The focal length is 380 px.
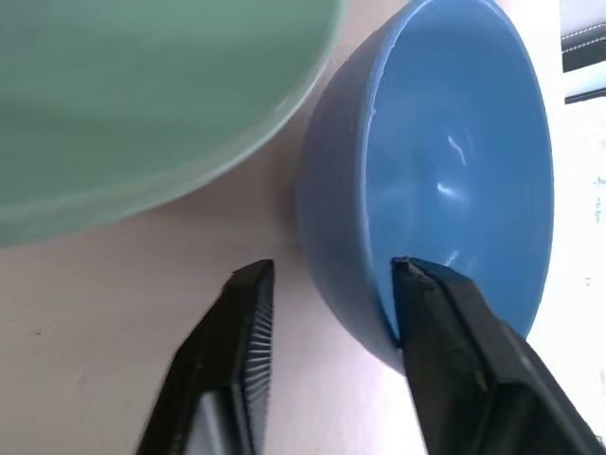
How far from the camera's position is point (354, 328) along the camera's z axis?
3.92 inches

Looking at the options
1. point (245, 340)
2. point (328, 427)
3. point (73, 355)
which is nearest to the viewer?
point (245, 340)

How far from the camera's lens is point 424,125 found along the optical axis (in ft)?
0.60

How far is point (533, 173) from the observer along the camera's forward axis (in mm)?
182

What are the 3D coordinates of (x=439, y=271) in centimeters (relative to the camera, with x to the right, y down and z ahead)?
(3.1, 1.0, 8.1)

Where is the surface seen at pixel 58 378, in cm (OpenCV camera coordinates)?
(-5.9, 3.7, 9.0)

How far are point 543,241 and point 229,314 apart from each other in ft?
0.54

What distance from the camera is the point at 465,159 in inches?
7.37

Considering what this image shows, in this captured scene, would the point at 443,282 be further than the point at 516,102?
No

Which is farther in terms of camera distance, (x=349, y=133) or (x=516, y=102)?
(x=516, y=102)

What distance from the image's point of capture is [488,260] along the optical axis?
17.1 cm

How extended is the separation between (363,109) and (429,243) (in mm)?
112

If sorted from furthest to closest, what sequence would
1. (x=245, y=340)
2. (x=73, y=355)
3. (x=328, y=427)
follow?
1. (x=328, y=427)
2. (x=73, y=355)
3. (x=245, y=340)

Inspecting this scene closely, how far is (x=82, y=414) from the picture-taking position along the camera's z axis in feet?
0.31

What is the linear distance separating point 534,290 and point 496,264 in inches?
0.72

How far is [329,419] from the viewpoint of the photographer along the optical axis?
14.8cm

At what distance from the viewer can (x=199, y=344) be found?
2.59 inches

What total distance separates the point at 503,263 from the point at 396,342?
10.6 cm

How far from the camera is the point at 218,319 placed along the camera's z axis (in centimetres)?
7.0

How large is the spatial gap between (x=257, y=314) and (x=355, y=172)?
0.118 feet

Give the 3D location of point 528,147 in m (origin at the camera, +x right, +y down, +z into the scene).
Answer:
(0.112, -0.039, 0.180)

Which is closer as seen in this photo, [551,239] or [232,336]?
[232,336]
